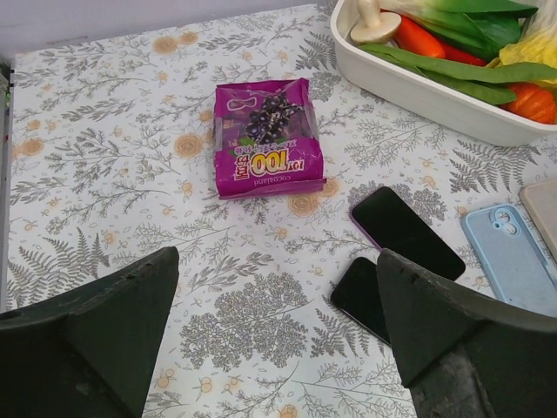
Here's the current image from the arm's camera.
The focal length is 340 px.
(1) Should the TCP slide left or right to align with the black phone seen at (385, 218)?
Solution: Right.
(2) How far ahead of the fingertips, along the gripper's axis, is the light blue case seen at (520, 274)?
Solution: Roughly 13.1 cm.
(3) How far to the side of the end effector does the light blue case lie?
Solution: 30.1 cm to the right.
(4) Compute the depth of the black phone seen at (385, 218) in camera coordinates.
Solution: Roughly 43.8 cm.
